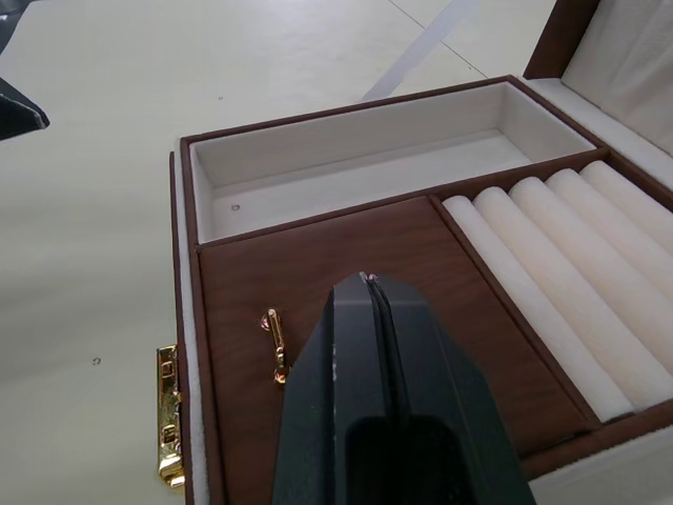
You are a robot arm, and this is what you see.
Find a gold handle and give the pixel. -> (276, 342)
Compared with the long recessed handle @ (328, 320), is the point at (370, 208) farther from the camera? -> I can't see the long recessed handle here.
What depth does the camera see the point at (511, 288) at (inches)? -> 4.5 inches
